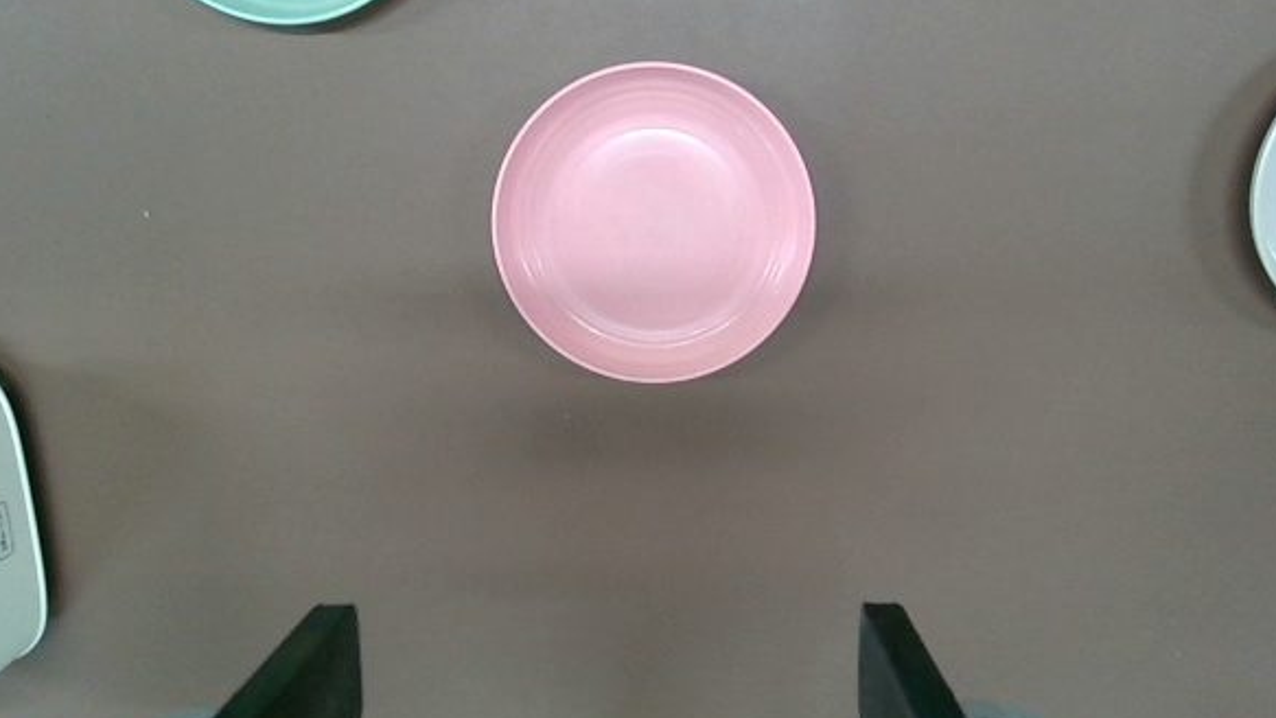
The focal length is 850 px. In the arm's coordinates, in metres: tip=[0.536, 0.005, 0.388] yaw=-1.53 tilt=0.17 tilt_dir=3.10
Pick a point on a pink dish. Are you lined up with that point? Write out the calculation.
Pink dish: pixel (655, 222)
Where the gripper would land: (656, 246)
Gap right in the image ~ 0.000 m
Gap up in the image ~ 0.015 m
Image right, in the arm's axes = (cos(yaw), sin(yaw)) = (cos(-1.53), sin(-1.53)) = (0.041, -0.999)
Image up, in the arm's axes = (-sin(yaw), cos(yaw)) = (0.999, 0.041)
Move = gap right * image right + gap up * image up = 0.000 * (0.041, -0.999) + 0.015 * (0.999, 0.041) = (0.015, 0.001) m
Goal = tip + move = (0.536, 0.005) + (0.015, 0.001) = (0.551, 0.006) m
Distance to move = sqrt(0.015**2 + 0.001**2) = 0.015 m
Lined up (within 0.02 m)? 0.015 < 0.02, so yes
